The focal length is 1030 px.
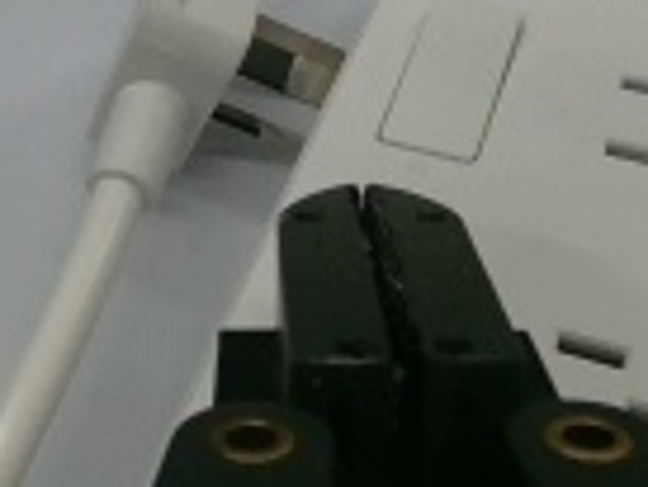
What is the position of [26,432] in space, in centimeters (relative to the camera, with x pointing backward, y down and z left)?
(-11.8, 2.2, 3.4)

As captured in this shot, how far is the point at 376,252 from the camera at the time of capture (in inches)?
3.70

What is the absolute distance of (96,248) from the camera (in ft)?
0.435

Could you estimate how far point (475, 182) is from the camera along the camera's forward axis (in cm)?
13.5

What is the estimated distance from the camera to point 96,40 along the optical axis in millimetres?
189

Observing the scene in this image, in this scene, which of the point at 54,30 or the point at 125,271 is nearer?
the point at 125,271

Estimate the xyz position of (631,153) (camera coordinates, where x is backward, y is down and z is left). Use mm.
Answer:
(-138, -12, -40)

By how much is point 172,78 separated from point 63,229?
3.4 cm

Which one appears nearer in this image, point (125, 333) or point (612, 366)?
point (612, 366)

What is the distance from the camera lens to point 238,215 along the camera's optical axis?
0.164 m

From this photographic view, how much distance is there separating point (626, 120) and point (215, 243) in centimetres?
6.4

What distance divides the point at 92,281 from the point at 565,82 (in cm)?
7.1

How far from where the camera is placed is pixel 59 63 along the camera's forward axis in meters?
0.185

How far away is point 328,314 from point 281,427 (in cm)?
1.4

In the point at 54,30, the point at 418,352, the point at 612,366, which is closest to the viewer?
the point at 418,352

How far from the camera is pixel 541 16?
153 mm

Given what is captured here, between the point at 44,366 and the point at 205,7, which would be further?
the point at 205,7

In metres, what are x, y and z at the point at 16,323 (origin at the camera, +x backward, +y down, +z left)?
(-0.153, 0.012, 0.046)

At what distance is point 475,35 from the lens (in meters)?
0.151

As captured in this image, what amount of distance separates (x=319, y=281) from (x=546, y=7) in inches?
3.32

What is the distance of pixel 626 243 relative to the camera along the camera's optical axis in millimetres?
129

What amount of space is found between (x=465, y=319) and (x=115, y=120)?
8.0 cm

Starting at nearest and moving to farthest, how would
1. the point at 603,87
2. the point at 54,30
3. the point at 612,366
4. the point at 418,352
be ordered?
the point at 418,352 < the point at 612,366 < the point at 603,87 < the point at 54,30
